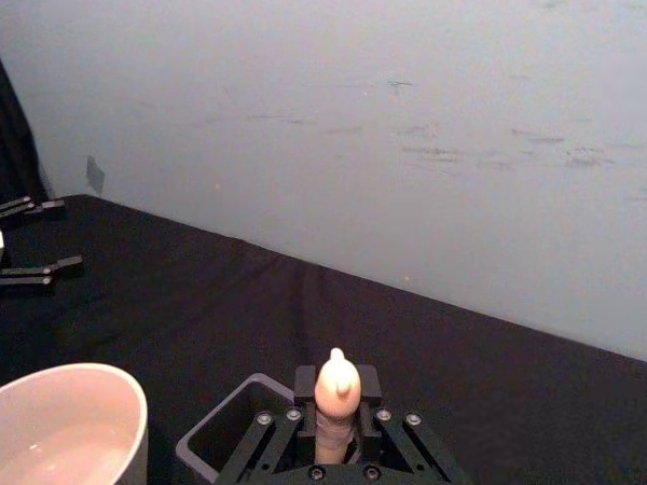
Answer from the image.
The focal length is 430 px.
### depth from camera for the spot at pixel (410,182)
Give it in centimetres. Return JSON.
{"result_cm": 42.6}

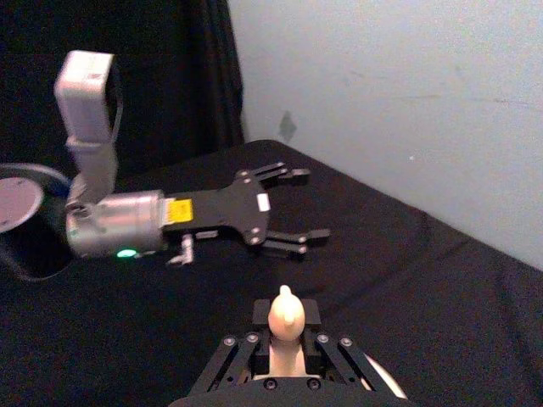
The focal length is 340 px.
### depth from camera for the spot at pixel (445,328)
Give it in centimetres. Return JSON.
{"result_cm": 33.2}

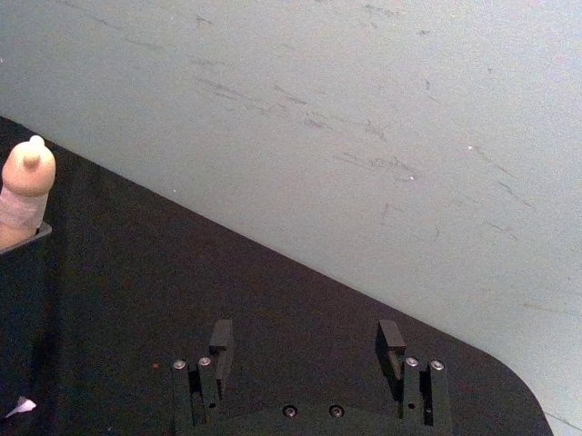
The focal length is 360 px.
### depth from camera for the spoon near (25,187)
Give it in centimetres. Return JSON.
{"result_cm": 13.7}

